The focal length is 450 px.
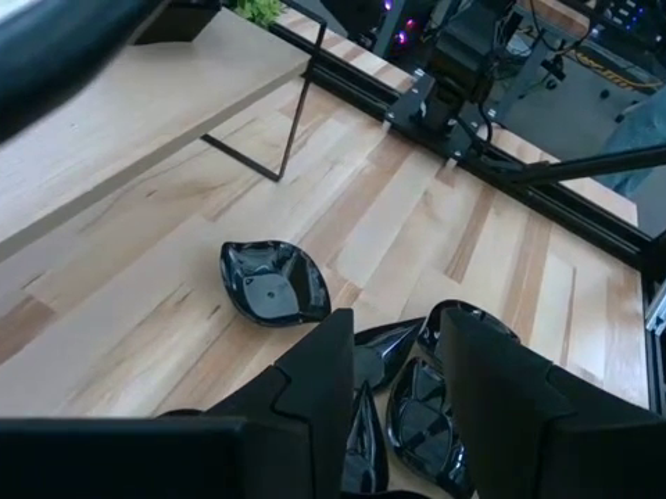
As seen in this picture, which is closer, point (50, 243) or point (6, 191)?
point (6, 191)

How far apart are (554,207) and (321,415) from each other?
0.639 meters

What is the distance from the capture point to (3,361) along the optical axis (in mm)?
306

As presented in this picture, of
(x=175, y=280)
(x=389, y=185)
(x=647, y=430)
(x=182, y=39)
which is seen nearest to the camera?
(x=647, y=430)

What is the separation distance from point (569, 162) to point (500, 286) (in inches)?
8.42

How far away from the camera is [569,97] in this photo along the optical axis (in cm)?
338.2

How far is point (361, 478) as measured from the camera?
0.983 ft

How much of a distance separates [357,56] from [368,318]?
525mm

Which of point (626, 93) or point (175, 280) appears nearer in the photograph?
point (175, 280)

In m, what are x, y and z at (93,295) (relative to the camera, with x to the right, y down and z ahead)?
(-0.183, 0.036, 0.355)

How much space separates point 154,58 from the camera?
12.82 inches

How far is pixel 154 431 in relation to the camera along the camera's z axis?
36 millimetres

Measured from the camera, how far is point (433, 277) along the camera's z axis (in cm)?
47.7

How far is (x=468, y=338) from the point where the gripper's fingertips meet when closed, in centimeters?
2.5

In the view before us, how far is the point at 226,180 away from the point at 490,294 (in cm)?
31.0

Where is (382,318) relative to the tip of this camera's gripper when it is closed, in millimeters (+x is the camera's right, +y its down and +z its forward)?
(30, 45, 314)

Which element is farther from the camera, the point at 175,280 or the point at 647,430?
the point at 175,280

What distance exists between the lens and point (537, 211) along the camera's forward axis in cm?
62.3

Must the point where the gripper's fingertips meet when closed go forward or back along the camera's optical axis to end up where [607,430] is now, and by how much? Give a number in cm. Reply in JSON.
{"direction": "back", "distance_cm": 6.3}

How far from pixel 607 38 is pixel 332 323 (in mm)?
2692

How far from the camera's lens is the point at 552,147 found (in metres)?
2.712

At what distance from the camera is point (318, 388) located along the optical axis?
6.6 cm

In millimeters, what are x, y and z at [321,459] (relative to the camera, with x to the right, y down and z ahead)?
(-2, 31, 66)

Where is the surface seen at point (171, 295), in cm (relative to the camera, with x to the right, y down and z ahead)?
(-13.1, 3.8, 37.4)

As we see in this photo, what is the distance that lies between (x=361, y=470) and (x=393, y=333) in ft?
0.389

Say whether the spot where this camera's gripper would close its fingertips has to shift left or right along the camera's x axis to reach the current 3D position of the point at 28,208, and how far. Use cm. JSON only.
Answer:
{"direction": "left", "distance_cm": 15.8}

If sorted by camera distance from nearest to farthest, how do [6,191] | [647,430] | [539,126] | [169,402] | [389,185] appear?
[647,430], [6,191], [169,402], [389,185], [539,126]
